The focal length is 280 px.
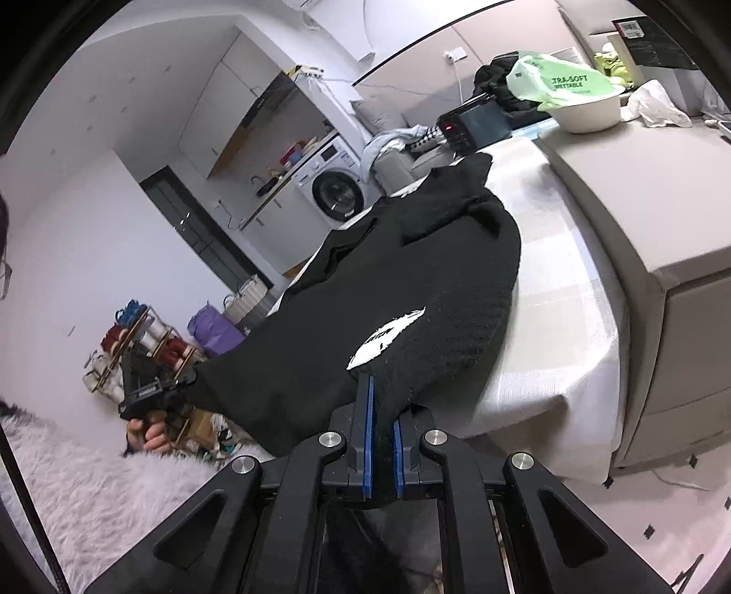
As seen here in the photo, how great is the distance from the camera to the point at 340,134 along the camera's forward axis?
2.069 meters

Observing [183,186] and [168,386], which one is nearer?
[168,386]

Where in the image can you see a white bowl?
(587, 112)

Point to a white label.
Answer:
(389, 336)

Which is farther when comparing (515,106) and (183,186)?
(183,186)

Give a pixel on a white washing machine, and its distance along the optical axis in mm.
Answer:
[336,188], 2509 mm

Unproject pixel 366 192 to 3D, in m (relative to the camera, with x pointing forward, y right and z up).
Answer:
(2.375, -0.085, 1.110)

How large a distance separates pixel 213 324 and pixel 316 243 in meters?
1.670

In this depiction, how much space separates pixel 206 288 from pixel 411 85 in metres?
2.682

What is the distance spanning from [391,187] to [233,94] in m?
2.225

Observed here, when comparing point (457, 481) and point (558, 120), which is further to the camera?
point (558, 120)

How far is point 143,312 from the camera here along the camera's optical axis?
1442 millimetres

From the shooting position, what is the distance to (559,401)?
0.127m

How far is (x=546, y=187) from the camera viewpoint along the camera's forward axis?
28.5 centimetres

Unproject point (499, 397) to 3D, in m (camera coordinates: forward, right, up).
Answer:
(0.150, 0.073, -0.049)

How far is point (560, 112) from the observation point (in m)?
0.213

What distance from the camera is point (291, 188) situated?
273.2 cm

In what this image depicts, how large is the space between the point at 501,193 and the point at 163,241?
2.654 m

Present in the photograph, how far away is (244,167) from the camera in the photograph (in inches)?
126.81

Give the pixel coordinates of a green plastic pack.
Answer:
(555, 82)

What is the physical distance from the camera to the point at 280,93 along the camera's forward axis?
2.218 m
